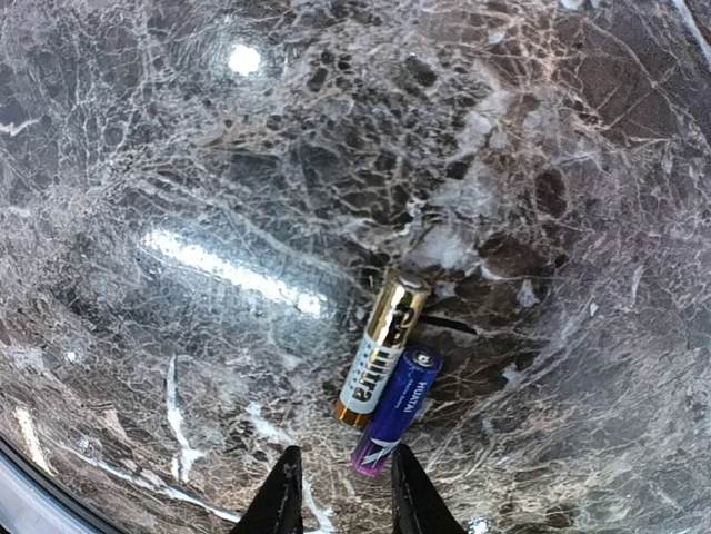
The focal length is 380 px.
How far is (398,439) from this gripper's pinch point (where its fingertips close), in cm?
1.5

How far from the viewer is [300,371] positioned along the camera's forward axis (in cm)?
10.4

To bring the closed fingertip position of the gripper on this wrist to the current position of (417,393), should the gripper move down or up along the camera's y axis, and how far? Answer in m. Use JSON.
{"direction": "up", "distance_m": 0.021}

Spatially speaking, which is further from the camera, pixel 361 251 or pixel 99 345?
pixel 99 345

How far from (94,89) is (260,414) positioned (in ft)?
0.372

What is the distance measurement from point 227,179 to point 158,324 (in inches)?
2.11

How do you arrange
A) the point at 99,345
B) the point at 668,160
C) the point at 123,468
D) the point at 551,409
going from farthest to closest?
1. the point at 123,468
2. the point at 99,345
3. the point at 551,409
4. the point at 668,160

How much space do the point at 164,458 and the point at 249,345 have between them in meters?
0.083

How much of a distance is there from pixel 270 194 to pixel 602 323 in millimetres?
91

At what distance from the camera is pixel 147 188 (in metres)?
0.095

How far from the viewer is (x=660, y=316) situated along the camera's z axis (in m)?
0.078

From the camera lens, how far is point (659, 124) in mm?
64

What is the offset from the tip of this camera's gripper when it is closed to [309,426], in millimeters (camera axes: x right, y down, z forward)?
(-11, -3, 17)

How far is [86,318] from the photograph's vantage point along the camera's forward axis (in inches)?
4.66

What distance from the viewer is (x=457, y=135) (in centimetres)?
7.6

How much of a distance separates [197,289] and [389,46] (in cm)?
8.0

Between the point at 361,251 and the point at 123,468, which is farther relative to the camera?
the point at 123,468

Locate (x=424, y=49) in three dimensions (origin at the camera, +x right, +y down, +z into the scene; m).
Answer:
(0.017, -0.047, 0.071)

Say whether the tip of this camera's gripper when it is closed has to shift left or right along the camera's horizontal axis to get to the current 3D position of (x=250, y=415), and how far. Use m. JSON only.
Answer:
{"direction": "left", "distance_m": 0.031}

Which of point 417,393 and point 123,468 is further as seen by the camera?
point 123,468

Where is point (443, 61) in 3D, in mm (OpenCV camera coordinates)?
(21, -44, 71)

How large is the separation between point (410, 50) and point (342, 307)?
0.063m

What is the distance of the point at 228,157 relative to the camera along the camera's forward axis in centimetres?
8.8

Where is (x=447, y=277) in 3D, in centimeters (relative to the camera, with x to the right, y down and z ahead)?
(2.4, 0.2, 8.7)

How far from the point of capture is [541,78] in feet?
0.223

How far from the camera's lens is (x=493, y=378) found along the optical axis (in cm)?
9.4

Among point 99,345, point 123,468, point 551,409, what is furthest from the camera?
point 123,468
